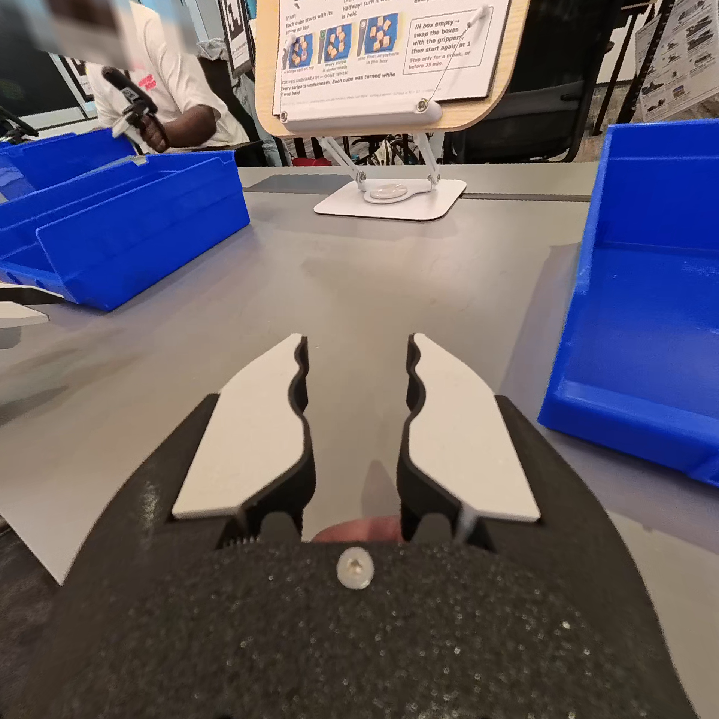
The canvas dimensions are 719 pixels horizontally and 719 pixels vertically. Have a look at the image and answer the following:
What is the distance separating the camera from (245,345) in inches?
11.31

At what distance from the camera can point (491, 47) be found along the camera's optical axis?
292mm

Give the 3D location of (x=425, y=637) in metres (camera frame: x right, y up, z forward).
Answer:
(0.009, -0.039, 0.042)

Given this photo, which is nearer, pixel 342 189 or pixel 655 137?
pixel 655 137

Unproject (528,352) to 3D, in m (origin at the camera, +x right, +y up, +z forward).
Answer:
(0.131, 0.005, 0.234)

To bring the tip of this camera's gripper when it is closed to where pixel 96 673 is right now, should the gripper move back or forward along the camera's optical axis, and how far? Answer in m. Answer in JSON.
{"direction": "back", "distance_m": 0.105}

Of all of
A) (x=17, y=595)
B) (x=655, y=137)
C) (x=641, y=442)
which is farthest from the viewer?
(x=655, y=137)

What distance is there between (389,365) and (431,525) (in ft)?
0.617

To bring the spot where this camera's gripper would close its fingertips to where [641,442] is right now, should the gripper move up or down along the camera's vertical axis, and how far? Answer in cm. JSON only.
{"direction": "down", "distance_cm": 4.7}

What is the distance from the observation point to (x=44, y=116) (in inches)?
114.90

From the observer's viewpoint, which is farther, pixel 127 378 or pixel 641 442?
pixel 127 378

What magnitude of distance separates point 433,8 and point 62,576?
55.0cm

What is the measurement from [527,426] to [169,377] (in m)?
0.286

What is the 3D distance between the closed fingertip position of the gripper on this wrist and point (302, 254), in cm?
30.8

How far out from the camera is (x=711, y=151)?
25.3 cm

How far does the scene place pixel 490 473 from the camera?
69 millimetres

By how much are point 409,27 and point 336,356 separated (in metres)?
0.361

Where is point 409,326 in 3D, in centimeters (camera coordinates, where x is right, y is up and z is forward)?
(4.5, 3.0, 27.4)

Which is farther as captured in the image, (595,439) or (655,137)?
(655,137)

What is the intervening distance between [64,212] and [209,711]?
63.8 cm

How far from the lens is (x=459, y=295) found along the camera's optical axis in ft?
0.976

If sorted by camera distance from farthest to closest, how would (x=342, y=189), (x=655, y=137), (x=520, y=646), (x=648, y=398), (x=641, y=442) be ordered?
(x=342, y=189) → (x=655, y=137) → (x=648, y=398) → (x=641, y=442) → (x=520, y=646)

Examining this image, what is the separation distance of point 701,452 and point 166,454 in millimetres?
197

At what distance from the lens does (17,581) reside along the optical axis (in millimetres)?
224

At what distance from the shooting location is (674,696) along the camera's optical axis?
0.041 m

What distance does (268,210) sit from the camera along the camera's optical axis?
557 mm

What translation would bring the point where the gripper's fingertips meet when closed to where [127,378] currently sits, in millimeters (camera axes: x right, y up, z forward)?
(-211, -27, 132)
